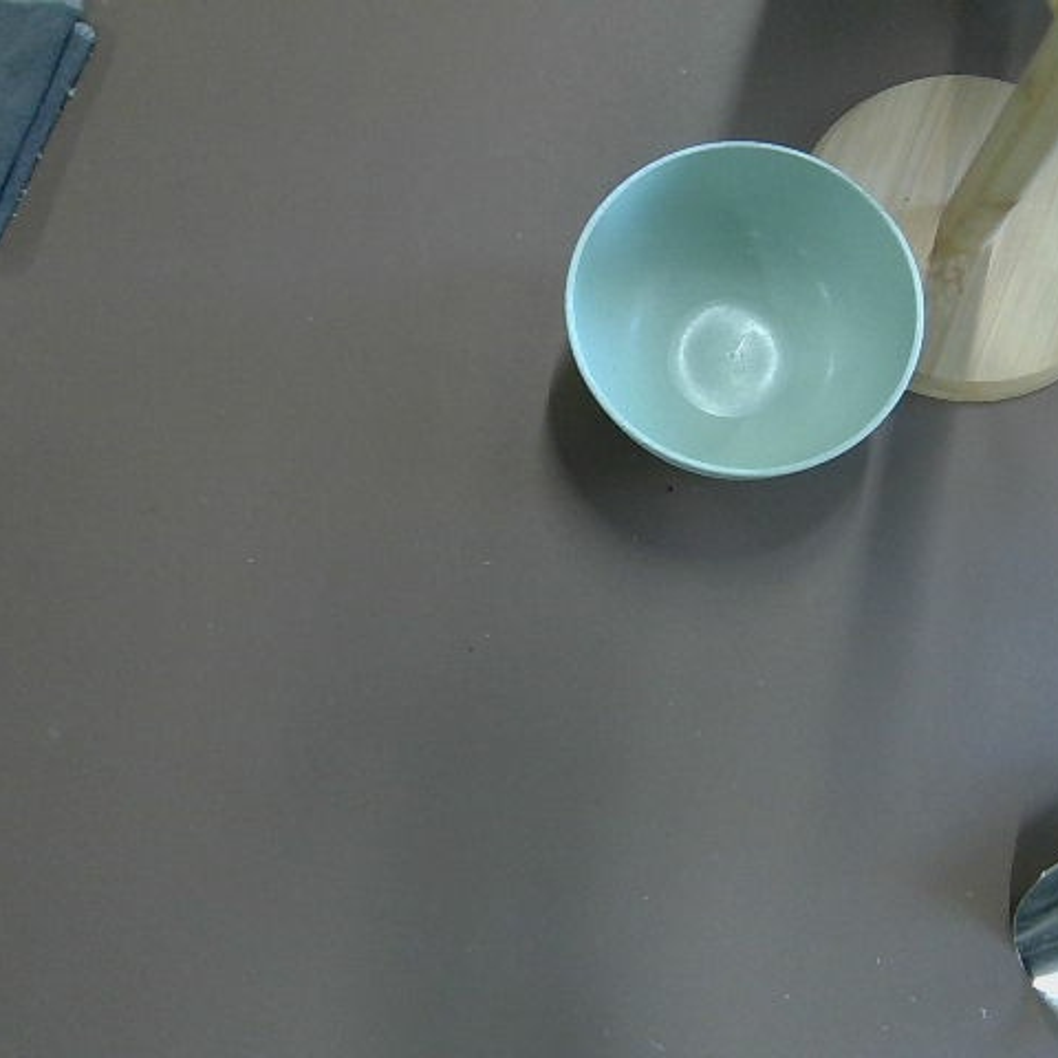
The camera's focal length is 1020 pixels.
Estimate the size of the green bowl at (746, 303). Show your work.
Physical size ~ 13.4 cm
Edges: (567, 309), (922, 309)
Size in pixels = 922 - 567 = 355 px
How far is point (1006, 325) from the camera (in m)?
0.433
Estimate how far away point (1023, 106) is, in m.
0.346
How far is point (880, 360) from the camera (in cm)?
39.5
